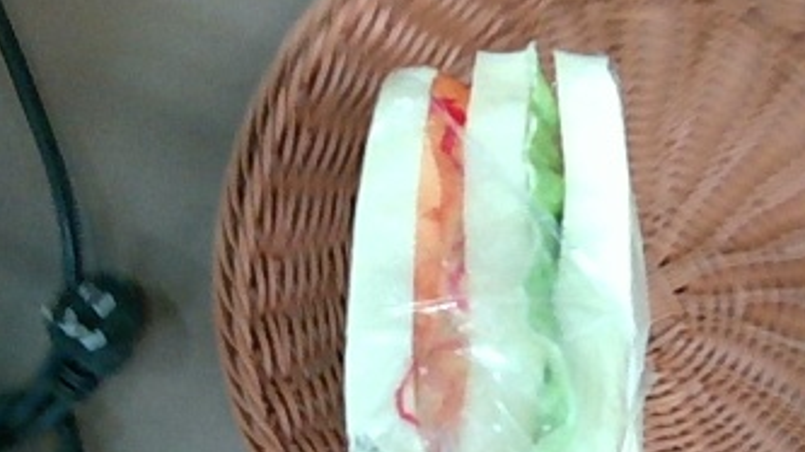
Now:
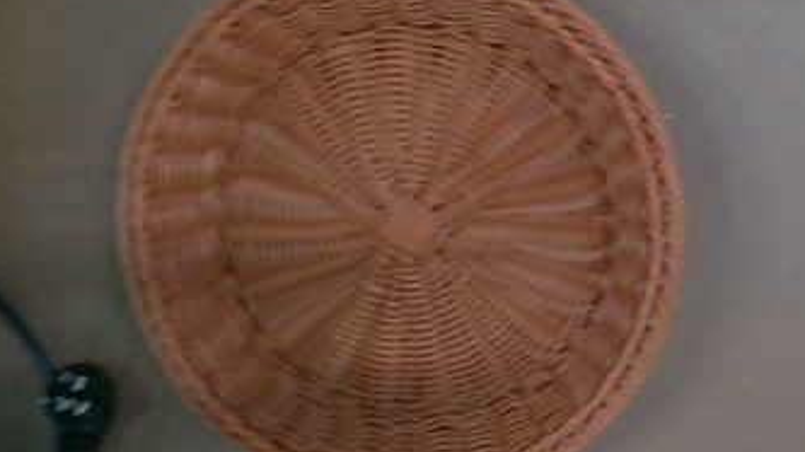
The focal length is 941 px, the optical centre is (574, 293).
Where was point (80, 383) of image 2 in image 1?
[106, 306]
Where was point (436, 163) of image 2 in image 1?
[709, 225]
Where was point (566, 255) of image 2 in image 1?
out of view
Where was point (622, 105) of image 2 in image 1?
out of view
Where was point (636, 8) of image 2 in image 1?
out of view
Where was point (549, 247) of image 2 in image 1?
out of view
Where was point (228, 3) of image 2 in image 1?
out of view
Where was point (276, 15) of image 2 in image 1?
out of view
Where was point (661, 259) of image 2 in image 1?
out of view
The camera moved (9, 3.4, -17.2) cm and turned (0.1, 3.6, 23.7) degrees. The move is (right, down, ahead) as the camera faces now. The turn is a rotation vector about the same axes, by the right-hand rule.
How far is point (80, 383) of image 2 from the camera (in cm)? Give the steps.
Match in image 1: (106, 306)
Lens distortion: small
Corrected for the turn = (106, 306) rotated by (-0.1, -3.6, -23.7) degrees = (78, 514)
Disparity in y = 514 − 383 = 131 px
Pixels from centre = 514 − 293 = 221 px
Depth = (focal length × move down − pixels from centre × move ahead) / disparity = (941 × 3.4 − 221 × (-17.2)) / 131 = (3199.4 − (-3801.2)) / 131 = 7000.6 / 131 = 53.4 cm
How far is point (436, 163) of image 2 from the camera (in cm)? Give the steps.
Match in image 1: (709, 225)
Lens distortion: small
Corrected for the turn = (709, 225) rotated by (-0.1, -3.6, -23.7) degrees = (613, 191)
Disparity in x = 613 − 436 = 177 px
Pixels from centre = 613 − 574 = 39 px
Depth = (focal length × move right − pixels from centre × move ahead) / disparity = (941 × 9 − 39 × (-17.2)) / 177 = (8469 − (-670.8)) / 177 = 9139.8 / 177 = 51.6 cm
